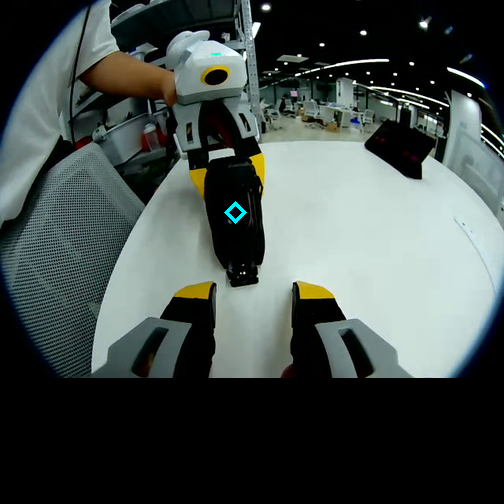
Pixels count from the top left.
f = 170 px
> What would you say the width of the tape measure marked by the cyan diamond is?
0.047 m
